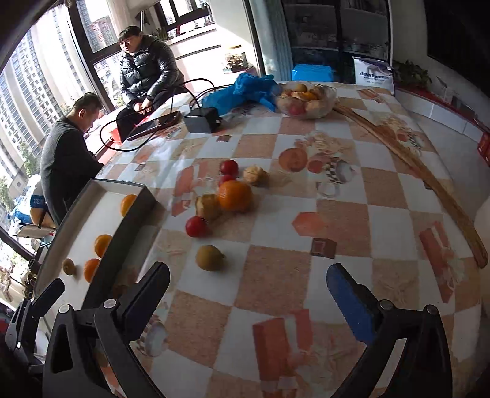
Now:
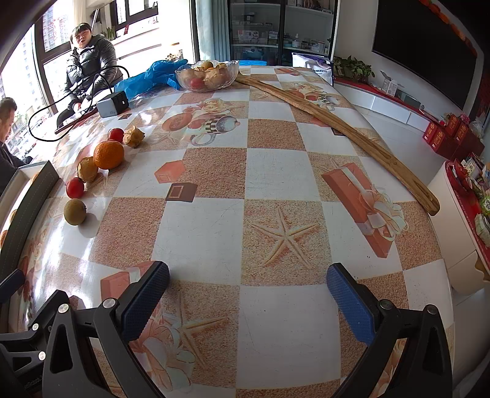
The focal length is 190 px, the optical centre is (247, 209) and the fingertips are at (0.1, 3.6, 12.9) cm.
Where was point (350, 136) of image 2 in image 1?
[436, 191]
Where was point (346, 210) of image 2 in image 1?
[431, 266]
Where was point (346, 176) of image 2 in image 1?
[433, 235]
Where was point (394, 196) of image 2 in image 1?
[460, 252]
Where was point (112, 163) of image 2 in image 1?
[243, 206]
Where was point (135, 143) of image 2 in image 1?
[258, 182]
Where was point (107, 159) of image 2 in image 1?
[240, 203]
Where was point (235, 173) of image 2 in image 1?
[363, 231]
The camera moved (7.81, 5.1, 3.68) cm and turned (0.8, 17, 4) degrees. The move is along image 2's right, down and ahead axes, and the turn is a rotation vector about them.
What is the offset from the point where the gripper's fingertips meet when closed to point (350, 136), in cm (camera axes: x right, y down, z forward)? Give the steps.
In image 1: (436, 191)
Lens distortion: noticeable, but triangulation still works here
Corrected for the turn = (436, 191) rotated by (-0.8, -17, -4) degrees = (346, 188)
Parallax in y = 188 - 136 = 52 px
Pixels from centre = 188 - 209 = -21 px
Depth = (focal length * move down - pixels from centre * move ahead) / parallax = (190 * 5.1 - (-21) * 3.68) / 52 = (969 - (-77.28)) / 52 = 1046.28 / 52 = 20.1 cm
Right of the camera ~ 12.9 cm
Down from the camera ~ -9.2 cm
From the fingertips = (right, down, depth) - fingertips = (12.9, -9.2, 20.1) - (0.1, 3.6, 12.9) = (12.8, -12.8, 7.2) cm
Between the fingers? no
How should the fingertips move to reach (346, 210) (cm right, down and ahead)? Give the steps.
In image 1: (431, 266)
Lens distortion: too large to triangulate
Depth ~ 13.8 cm
Right of the camera ~ 8.0 cm
Down from the camera ~ 0.1 cm
From the fingertips = (right, down, depth) - fingertips = (8.0, 0.1, 13.8) - (0.1, 3.6, 12.9) = (7.9, -3.5, 0.9) cm
Between the fingers? no
